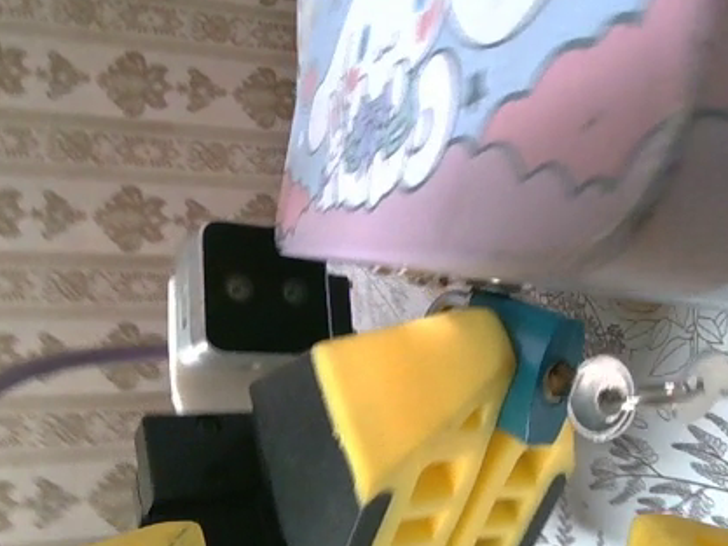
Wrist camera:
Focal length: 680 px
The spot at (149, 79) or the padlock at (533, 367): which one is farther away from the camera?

The spot at (149, 79).

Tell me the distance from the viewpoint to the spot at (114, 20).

About 72.9 centimeters.

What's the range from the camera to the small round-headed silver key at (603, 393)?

About 11.5 centimeters.

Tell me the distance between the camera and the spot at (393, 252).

About 10.9 centimeters.

